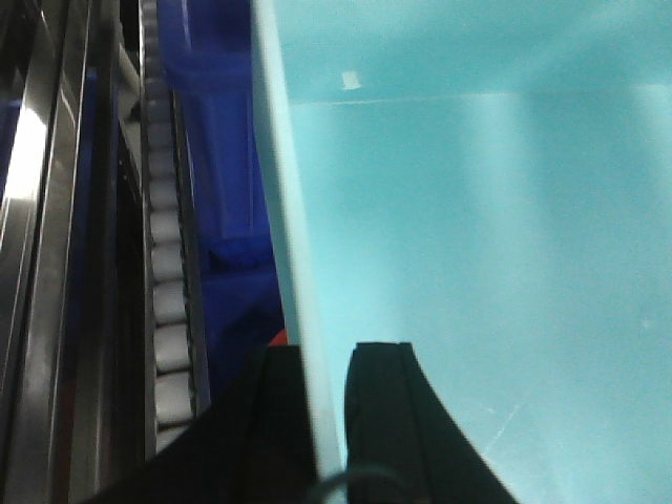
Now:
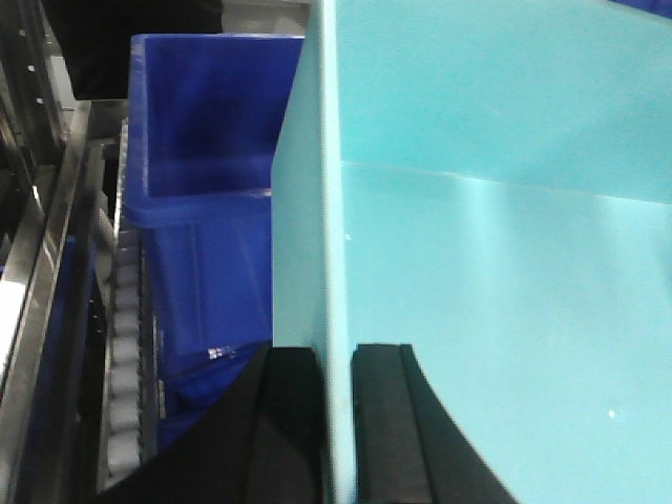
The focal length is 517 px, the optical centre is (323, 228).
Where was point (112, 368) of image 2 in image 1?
[152, 213]
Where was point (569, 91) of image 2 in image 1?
out of view
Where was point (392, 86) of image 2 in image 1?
out of view
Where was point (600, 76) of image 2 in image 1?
out of view
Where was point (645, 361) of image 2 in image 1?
out of view
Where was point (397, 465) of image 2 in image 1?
on the gripper
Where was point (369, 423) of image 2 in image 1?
on the gripper
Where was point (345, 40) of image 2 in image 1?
out of view
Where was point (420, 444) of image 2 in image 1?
on the gripper
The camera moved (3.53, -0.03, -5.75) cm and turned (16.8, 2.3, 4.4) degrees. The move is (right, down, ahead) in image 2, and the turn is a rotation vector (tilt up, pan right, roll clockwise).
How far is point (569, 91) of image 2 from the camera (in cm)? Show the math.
In image 1: out of view, so can't triangulate
Depth by eye ~ 25.2 cm
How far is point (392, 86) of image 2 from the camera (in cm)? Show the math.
In image 1: out of view, so can't triangulate
Depth by eye ~ 24.1 cm
